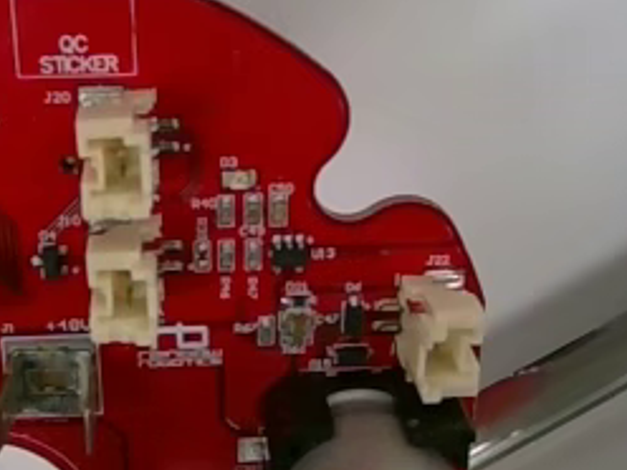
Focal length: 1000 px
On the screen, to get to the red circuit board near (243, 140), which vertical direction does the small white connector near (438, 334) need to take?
Up.
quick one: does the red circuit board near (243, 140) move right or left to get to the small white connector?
Right.
